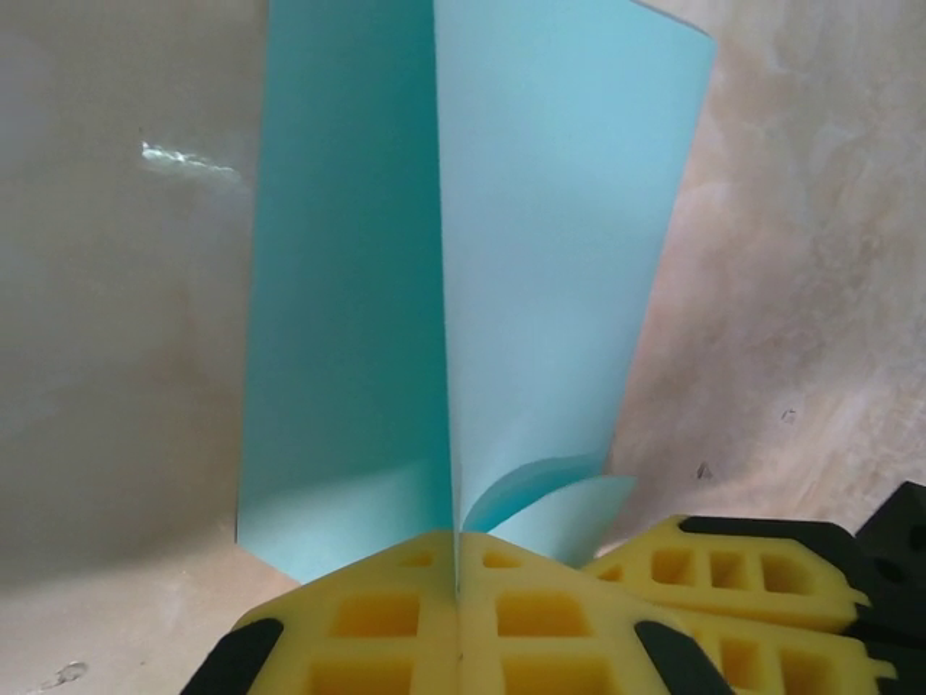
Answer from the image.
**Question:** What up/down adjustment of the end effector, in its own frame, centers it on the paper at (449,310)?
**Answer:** 0.034 metres up

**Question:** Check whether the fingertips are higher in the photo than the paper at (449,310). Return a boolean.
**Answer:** False

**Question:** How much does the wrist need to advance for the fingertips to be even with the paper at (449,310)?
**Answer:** Approximately 0.025 metres

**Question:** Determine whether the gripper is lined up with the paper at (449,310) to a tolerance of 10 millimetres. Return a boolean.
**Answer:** False

